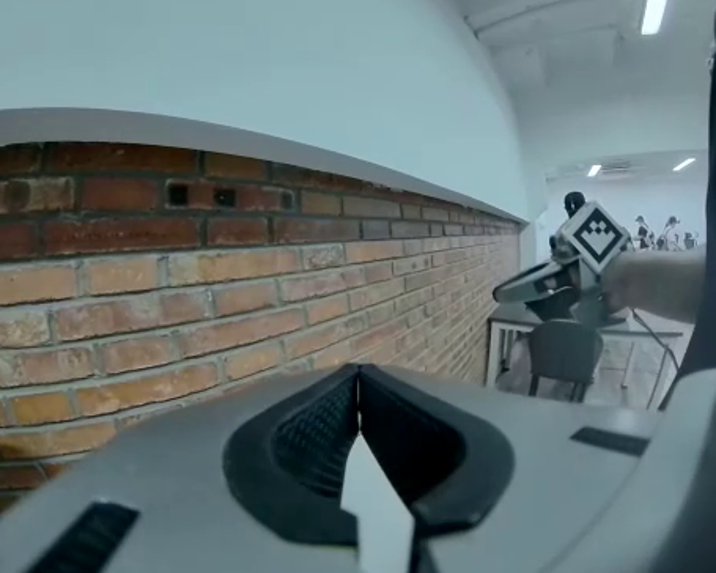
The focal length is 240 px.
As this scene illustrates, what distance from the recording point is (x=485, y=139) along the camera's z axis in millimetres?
936

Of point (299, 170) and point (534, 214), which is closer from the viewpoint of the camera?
point (299, 170)

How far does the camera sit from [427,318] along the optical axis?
0.869m

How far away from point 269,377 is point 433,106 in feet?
2.606

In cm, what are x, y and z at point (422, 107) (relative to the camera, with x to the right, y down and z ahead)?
(17.3, -45.6, 49.9)

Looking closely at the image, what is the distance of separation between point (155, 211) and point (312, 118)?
27.2 cm

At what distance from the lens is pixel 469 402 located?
77mm

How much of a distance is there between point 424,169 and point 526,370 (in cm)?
242.5

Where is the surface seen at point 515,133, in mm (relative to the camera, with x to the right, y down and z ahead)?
(1655, -1524, 1881)

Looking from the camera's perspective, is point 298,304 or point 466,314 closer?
point 298,304

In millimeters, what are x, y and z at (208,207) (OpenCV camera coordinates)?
(-241, -123, 326)

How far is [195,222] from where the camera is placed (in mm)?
316

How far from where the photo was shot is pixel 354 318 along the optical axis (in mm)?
592

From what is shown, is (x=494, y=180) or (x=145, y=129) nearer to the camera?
(x=145, y=129)

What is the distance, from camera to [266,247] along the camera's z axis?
41.0cm

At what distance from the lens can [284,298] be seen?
1.468ft

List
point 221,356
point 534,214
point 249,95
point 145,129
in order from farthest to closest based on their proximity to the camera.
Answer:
point 534,214 > point 221,356 > point 249,95 > point 145,129

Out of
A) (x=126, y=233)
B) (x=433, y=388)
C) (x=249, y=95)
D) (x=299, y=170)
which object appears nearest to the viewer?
(x=433, y=388)

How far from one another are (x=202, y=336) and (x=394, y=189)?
24.11 inches

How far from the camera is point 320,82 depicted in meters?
0.282

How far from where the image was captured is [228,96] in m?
0.200

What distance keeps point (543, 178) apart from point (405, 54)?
2.802 meters

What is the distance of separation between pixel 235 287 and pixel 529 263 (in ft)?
10.286
